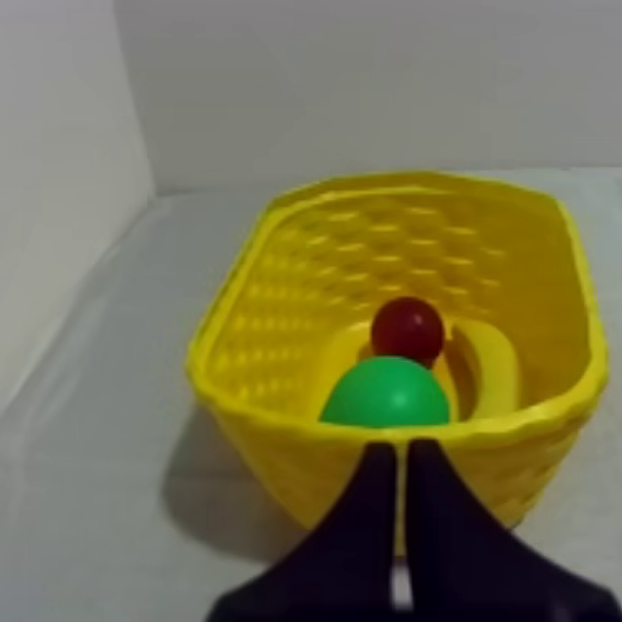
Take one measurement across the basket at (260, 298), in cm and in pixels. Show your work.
True size ≈ 18.8 cm
Edges: (187, 351), (606, 348)
Size in the image = √((606 − 187)² + (351 − 348)²) = 419 px
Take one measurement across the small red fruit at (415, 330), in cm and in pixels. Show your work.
True size ≈ 4.6 cm
Edges: (372, 321), (443, 337)
Size in the image = √((443 − 372)² + (337 − 321)²) = 73 px
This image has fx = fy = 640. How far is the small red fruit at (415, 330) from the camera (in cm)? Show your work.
Depth = focal length × true size ÷ size in the image = 640 × 4.6 ÷ 73 = 40.3 cm
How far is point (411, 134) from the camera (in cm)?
65.6
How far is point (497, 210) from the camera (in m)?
0.405
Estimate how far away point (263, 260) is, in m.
0.384
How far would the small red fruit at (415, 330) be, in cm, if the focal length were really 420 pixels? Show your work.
Depth = focal length × true size ÷ size in the image = 420 × 4.6 ÷ 73 = 26.5 cm
